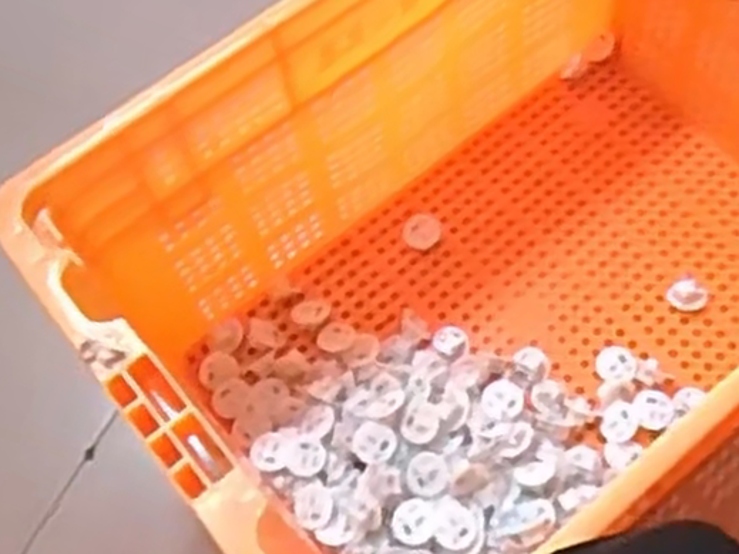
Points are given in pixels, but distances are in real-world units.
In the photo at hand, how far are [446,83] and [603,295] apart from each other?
231 mm

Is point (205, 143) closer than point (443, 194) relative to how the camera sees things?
Yes

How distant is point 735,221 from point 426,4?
0.360m

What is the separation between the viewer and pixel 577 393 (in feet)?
2.905

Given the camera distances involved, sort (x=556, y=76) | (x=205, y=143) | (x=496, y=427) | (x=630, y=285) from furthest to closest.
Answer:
(x=556, y=76)
(x=630, y=285)
(x=496, y=427)
(x=205, y=143)

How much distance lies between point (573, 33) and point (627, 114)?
0.094 meters

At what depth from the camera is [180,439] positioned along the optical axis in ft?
1.993

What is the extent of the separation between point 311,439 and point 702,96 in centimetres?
46.7

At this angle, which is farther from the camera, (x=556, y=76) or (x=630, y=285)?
(x=556, y=76)

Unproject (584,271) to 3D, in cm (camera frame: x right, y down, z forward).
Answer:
(19.2, -0.5, 94.3)

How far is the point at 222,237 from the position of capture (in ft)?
2.823

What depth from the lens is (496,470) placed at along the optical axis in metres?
0.829

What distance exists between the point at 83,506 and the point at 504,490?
35.2cm

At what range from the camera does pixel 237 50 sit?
28.30 inches

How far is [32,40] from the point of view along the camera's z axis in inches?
65.40

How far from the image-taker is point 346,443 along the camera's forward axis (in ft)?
2.782

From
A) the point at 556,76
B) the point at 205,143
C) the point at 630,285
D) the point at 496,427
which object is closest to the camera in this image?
the point at 205,143

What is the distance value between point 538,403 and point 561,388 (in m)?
0.029

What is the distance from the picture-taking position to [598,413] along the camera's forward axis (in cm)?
87.4

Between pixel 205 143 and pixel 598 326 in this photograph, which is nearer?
pixel 205 143

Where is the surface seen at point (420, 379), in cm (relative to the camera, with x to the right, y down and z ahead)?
(4.3, 8.4, 87.9)

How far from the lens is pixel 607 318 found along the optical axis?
36.42 inches

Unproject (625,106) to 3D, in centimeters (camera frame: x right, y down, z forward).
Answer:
(24.7, -16.4, 100.8)
